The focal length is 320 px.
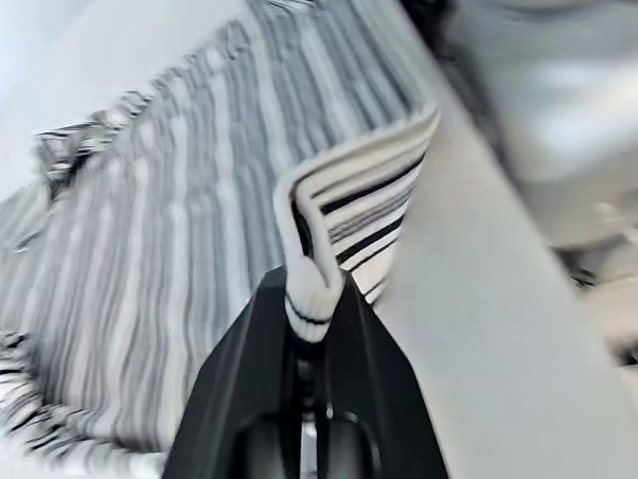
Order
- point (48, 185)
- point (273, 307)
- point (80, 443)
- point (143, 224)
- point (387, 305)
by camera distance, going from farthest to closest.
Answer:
point (48, 185) → point (143, 224) → point (80, 443) → point (387, 305) → point (273, 307)

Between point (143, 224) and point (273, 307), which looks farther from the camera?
point (143, 224)

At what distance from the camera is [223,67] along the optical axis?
29.9 centimetres

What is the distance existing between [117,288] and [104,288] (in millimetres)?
18

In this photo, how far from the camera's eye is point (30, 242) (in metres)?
0.363

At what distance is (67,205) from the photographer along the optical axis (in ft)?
1.170

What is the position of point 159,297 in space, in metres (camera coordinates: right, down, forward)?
(-0.112, 0.041, 0.223)

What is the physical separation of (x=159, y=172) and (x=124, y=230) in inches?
2.37

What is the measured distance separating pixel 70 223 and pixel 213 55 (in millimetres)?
226

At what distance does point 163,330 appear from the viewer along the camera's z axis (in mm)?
197

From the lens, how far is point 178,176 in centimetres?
27.4

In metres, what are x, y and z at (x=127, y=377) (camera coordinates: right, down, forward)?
(-0.122, 0.088, 0.200)

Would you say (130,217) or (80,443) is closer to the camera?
(80,443)

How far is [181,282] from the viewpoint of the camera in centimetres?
21.6

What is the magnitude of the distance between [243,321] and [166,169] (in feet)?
0.875

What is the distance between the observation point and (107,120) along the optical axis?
0.382 metres

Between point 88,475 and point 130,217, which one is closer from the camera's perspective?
point 88,475

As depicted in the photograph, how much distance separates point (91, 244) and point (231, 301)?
8.09 inches

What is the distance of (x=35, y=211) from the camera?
15.08 inches

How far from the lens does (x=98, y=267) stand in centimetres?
27.7

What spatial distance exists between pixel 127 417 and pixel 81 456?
0.039 meters

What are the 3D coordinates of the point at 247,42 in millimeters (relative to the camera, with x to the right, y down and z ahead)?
(-62, -169, 285)

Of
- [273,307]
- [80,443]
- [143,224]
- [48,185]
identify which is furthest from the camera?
[48,185]
